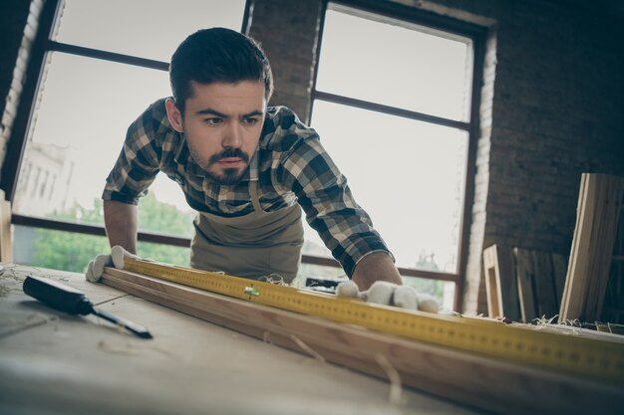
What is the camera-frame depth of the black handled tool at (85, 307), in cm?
77.9
